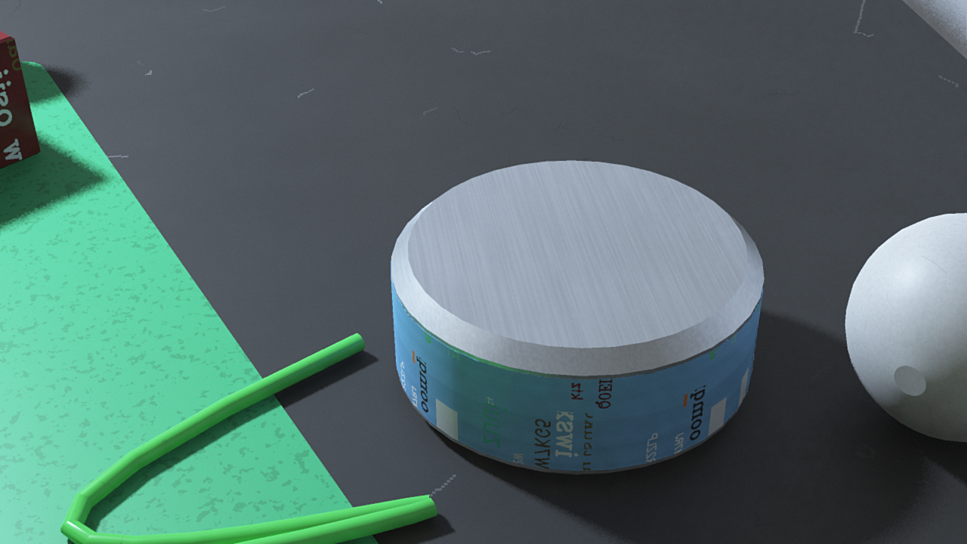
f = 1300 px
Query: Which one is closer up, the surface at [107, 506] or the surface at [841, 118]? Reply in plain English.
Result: The surface at [107, 506] is in front.
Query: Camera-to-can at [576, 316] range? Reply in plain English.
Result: That's 27.2 centimetres.
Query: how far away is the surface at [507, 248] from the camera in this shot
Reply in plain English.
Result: Roughly 29.4 centimetres from the viewpoint.
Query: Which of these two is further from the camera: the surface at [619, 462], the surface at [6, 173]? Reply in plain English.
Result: The surface at [6, 173] is further away.
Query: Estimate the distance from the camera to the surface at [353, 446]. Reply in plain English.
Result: I'd estimate 29.2 centimetres.
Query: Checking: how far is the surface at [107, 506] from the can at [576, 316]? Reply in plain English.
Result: About 10.7 centimetres, straight-line.
